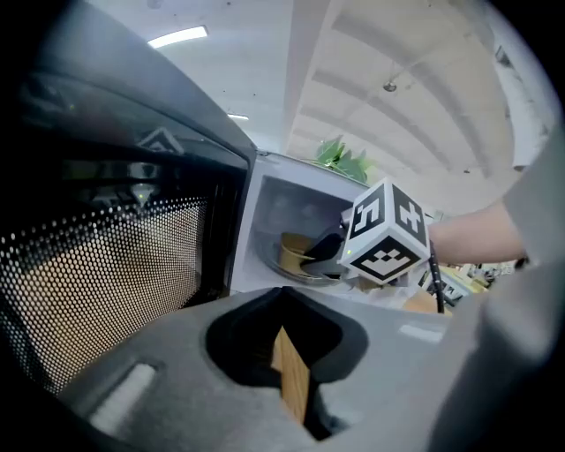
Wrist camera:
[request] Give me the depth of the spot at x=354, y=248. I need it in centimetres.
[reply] 12.0
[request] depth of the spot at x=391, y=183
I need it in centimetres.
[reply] 11.0
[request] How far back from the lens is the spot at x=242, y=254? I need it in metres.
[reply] 0.198
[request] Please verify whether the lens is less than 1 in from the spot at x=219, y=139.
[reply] Nope
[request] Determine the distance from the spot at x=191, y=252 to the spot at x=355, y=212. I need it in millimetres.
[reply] 184
